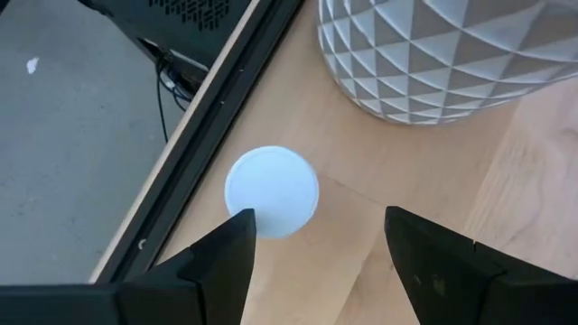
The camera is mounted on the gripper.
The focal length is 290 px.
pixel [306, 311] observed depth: 6.8 inches
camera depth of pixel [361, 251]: 7.0 inches
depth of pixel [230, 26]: 18.4 inches
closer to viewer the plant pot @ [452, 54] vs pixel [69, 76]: the plant pot @ [452, 54]
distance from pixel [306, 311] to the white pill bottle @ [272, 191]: 3.9 inches
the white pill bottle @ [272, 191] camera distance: 4.5 inches
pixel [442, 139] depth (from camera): 7.3 inches
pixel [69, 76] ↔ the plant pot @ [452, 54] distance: 49.5 inches
